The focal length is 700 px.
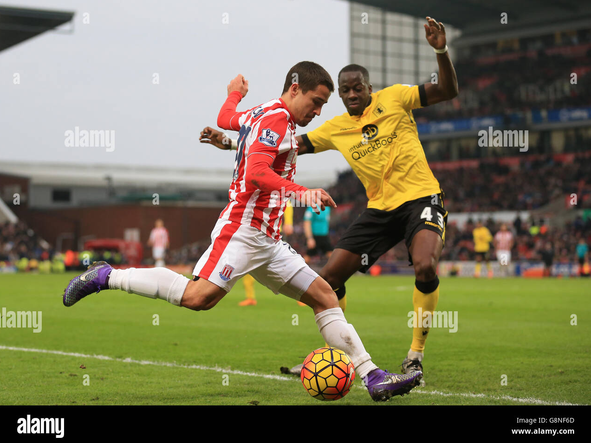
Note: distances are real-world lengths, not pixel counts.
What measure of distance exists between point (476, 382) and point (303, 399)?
1376 millimetres

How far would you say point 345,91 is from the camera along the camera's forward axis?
19.2 feet

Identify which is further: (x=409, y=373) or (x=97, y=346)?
(x=97, y=346)

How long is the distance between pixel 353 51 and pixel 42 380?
146 ft

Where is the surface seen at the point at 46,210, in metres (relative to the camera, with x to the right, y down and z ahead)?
(-18.42, -0.82, 51.54)

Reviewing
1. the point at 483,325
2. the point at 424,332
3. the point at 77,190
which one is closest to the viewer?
the point at 424,332

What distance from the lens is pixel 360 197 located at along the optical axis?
135 feet

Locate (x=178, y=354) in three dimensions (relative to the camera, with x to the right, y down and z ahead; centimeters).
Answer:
(-112, 127, 665)

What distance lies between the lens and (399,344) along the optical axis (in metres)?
7.36

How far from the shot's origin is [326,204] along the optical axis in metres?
3.88

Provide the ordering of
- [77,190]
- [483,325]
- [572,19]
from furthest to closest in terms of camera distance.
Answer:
[77,190] → [572,19] → [483,325]

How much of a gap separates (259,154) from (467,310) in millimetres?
8181

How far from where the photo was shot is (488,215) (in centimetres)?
3359

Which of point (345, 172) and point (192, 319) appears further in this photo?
point (345, 172)

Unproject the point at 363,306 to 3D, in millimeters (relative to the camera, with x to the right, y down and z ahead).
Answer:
(1207, 1511, 12336)

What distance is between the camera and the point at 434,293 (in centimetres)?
567

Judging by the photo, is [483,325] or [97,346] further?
[483,325]

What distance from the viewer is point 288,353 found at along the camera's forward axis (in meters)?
6.71

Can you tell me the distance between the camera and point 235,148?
564cm

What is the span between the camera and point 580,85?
39.4 meters

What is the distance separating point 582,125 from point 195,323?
34.1m

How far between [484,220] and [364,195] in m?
8.72

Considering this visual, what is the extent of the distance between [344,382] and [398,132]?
96.7 inches
